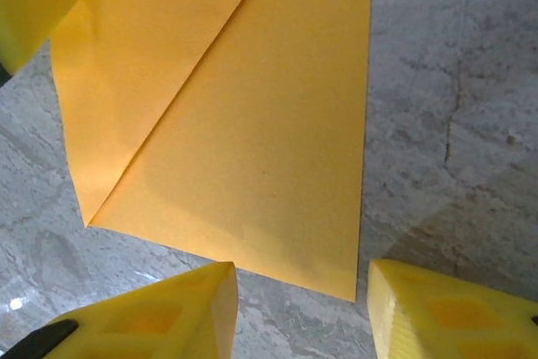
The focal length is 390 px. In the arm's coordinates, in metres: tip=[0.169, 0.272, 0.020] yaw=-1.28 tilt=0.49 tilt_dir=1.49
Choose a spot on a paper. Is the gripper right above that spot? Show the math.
Paper: pixel (224, 156)
Going straight down, the gripper lands at: (315, 263)
Offset right in the image ≈ -0.025 m
Offset up in the image ≈ 0.026 m
Image right, in the arm's axes = (cos(yaw), sin(yaw)) = (cos(-1.28), sin(-1.28)) = (0.287, -0.958)
Image up, in the arm's axes = (-sin(yaw), cos(yaw)) = (0.958, 0.287)
Move = offset right × image right + offset up × image up = -0.025 × (0.287, -0.958) + 0.026 × (0.958, 0.287) = (0.018, 0.031) m
Goal = tip + move = (0.169, 0.272) + (0.018, 0.031) = (0.187, 0.303) m
Distance to move = √(0.018² + 0.031²) = 0.036 m
Lined up (within 0.02 m)? 0.036 ≥ 0.02, so no
